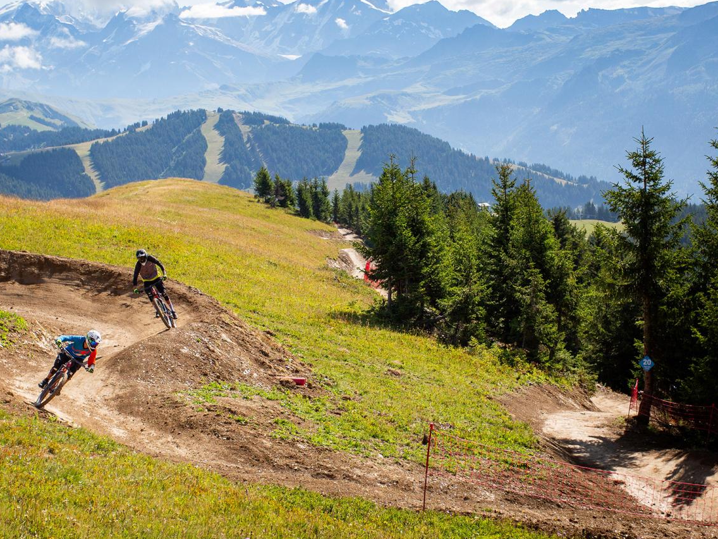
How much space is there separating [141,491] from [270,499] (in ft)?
9.51

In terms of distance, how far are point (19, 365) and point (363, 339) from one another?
18.2m

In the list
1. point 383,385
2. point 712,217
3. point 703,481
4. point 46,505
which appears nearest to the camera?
point 46,505

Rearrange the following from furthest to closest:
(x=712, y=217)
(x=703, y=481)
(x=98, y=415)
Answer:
1. (x=712, y=217)
2. (x=703, y=481)
3. (x=98, y=415)

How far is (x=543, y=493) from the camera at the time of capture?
57.5 feet

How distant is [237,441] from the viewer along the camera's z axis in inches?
642

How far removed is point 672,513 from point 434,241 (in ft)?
82.8

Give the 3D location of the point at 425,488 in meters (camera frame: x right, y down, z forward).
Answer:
(1.75, 5.79, 15.65)

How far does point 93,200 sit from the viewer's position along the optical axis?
66263 millimetres

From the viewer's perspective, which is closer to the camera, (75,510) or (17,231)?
(75,510)

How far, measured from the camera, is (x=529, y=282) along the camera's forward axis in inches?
1490

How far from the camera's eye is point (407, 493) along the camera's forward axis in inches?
620

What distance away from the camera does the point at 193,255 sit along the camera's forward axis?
1613 inches

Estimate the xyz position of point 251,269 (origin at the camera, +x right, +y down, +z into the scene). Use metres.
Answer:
(-8.17, -0.05, 43.41)

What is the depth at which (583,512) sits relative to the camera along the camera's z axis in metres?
16.7

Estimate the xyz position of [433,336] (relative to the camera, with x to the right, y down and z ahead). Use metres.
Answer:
(4.97, 4.47, 39.39)

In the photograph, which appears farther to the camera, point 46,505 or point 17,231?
point 17,231

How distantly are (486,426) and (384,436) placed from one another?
544 centimetres

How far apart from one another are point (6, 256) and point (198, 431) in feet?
56.3

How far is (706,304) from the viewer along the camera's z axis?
23.8 meters

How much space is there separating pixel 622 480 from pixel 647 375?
621 centimetres

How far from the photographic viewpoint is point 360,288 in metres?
57.6

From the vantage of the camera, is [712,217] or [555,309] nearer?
[712,217]
